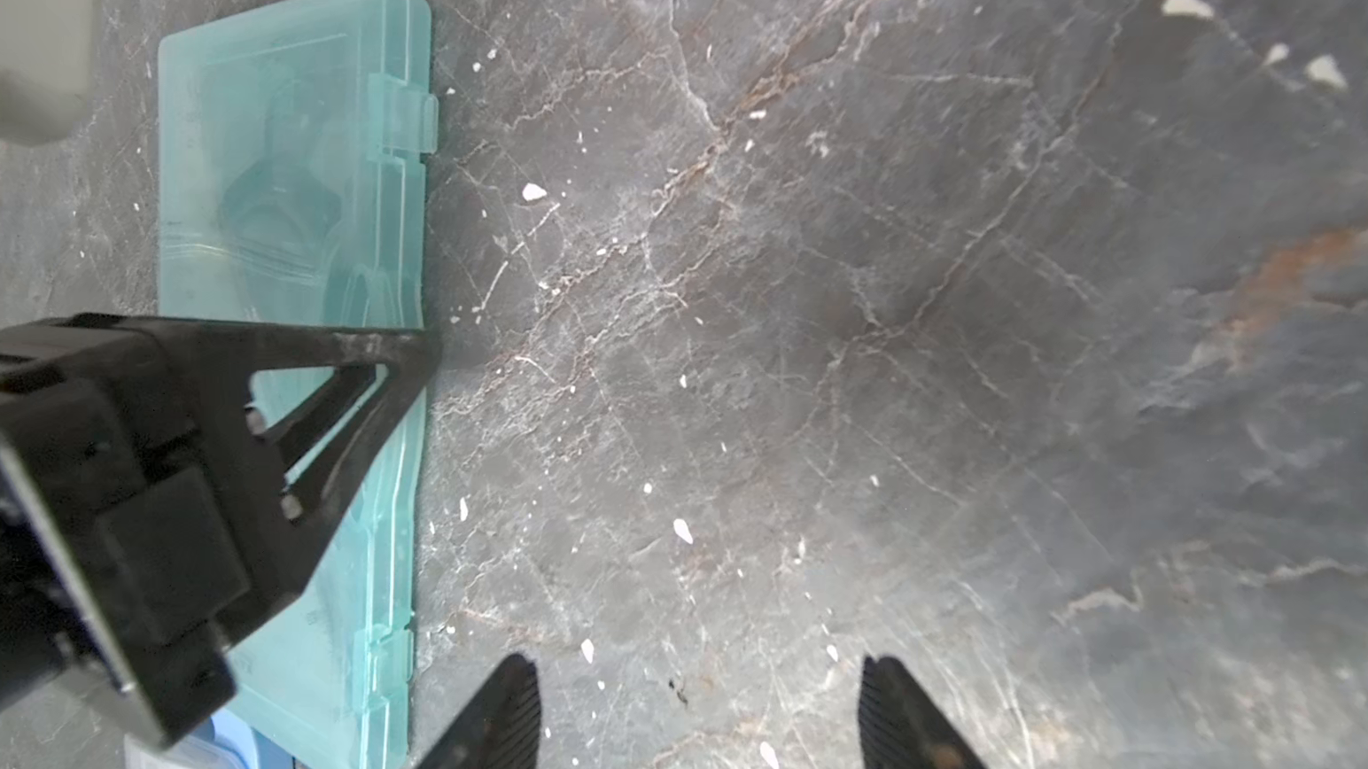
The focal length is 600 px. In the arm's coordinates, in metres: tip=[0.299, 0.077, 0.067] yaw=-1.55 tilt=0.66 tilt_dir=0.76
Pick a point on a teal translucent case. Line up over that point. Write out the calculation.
Teal translucent case: at (299, 110)
Spot straight below the gripper: (821, 564)
Offset right in the image ≈ -0.190 m
Offset up in the image ≈ 0.130 m
Image right, in the arm's axes = (cos(yaw), sin(yaw)) = (cos(-1.55), sin(-1.55)) = (0.021, -1.000)
Image up, in the arm's axes = (-sin(yaw), cos(yaw)) = (1.000, 0.021)
Move = offset right · image right + offset up · image up = -0.190 · (0.021, -1.000) + 0.130 · (1.000, 0.021) = (0.126, 0.193) m
New position = tip + move = (0.299, 0.077) + (0.126, 0.193) = (0.425, 0.270) m
Length of the move = √(0.126² + 0.193²) = 0.230 m
Already lined up (within 0.02 m)? 0.230 ≥ 0.02, so no
